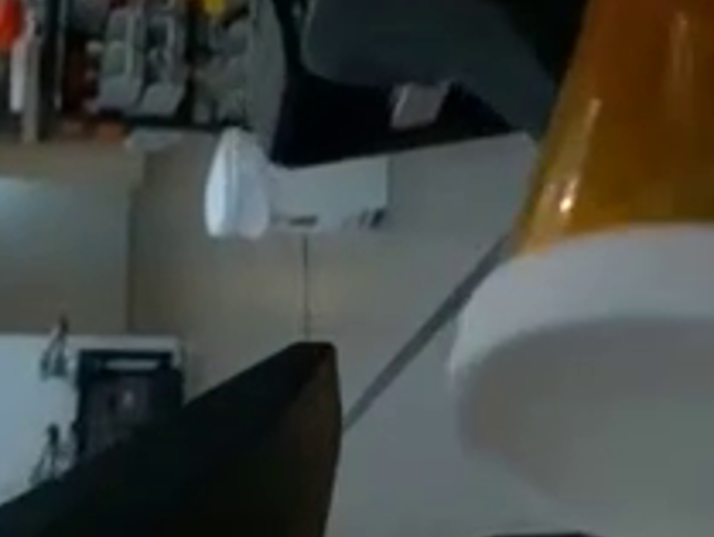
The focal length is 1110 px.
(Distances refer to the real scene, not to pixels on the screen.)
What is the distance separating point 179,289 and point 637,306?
17.462ft

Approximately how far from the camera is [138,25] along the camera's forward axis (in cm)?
395.9

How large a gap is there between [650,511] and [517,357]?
23mm

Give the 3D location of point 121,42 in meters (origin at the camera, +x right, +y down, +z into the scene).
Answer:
(-0.785, -0.778, 3.961)

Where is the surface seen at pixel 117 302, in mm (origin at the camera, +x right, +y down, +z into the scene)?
(-1056, 147, 5355)

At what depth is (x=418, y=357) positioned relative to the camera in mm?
3607

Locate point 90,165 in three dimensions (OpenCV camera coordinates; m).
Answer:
(-1.198, -0.484, 5.416)

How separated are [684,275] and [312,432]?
0.04 meters

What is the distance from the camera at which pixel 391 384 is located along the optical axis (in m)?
3.89

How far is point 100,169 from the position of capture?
5.42 m

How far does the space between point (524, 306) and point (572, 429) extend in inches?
0.52

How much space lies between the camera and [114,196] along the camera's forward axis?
5.41 m

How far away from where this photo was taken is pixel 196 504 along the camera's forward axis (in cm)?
7.6

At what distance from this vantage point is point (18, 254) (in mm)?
5381

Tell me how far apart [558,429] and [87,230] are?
17.831 ft

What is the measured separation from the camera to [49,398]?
17.941 ft

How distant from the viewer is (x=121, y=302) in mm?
5354

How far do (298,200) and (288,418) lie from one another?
12.868 ft
